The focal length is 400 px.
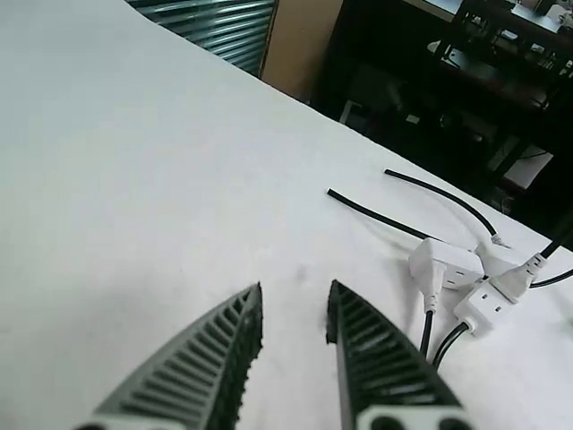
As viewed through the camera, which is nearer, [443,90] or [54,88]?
[54,88]

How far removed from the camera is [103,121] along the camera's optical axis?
35.0cm

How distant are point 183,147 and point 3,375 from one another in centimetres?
21.4

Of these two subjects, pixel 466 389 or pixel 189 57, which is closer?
pixel 466 389

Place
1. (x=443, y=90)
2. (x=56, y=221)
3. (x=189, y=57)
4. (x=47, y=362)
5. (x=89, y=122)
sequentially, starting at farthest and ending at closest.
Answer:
1. (x=443, y=90)
2. (x=189, y=57)
3. (x=89, y=122)
4. (x=56, y=221)
5. (x=47, y=362)

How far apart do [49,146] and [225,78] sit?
21.1 cm

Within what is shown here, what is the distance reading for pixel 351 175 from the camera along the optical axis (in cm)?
37.7

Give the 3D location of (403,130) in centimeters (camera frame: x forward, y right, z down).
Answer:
(155.8, 44.6, -33.7)

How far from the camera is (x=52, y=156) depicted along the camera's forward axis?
0.305 metres

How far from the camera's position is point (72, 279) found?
9.15 inches

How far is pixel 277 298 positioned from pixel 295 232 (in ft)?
0.208

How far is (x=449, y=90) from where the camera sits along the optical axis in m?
1.408

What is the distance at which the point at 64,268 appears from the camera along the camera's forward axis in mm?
237

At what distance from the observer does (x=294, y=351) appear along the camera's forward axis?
23.1cm

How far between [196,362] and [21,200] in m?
0.238

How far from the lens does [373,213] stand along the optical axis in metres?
0.334

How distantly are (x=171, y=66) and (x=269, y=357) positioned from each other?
0.351 meters

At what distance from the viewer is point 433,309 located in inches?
10.54

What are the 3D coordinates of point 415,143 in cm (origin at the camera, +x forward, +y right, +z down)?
(155.6, 49.4, -28.5)

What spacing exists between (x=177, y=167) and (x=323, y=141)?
0.154 metres

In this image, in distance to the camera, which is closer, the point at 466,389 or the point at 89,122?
the point at 466,389

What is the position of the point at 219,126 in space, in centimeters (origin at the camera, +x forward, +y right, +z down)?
(38.5, -6.4, -8.7)

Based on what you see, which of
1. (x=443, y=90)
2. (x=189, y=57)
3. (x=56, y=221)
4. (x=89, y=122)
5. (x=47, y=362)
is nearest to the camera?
(x=47, y=362)
